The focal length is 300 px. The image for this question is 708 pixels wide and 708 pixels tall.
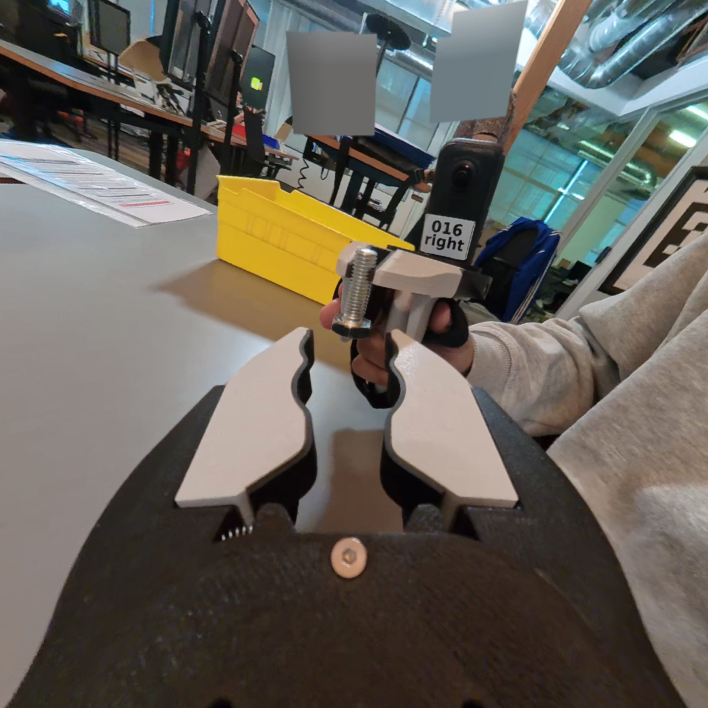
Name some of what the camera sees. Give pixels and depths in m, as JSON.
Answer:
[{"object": "grey table", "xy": [93, 344], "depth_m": 0.219}, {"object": "silver threaded bolt", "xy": [356, 290], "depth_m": 0.125}, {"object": "printed sheet", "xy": [93, 181], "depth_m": 0.483}, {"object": "yellow bin", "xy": [283, 235], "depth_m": 0.383}]

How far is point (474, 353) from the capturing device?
0.261 meters

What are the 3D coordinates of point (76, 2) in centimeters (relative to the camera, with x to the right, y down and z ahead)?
(-318.0, -404.4, 343.9)

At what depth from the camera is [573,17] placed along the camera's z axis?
1.989 metres

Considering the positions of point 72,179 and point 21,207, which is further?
point 72,179

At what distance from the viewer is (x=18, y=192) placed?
1.175ft

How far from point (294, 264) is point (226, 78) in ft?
4.012

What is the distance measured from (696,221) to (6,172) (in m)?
1.260

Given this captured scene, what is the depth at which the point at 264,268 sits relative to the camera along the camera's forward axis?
415mm

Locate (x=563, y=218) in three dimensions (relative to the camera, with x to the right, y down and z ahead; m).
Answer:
(3.387, -2.195, 4.822)

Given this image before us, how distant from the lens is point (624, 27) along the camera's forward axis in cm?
232.9

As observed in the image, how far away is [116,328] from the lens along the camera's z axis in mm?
240

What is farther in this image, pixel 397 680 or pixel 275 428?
pixel 275 428

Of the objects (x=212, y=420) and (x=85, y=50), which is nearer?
(x=212, y=420)

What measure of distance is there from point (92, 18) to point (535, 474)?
3.992 metres

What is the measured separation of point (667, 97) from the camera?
8.571 ft

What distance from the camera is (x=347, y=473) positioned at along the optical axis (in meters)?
0.213

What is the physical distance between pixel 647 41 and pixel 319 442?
13.438 feet
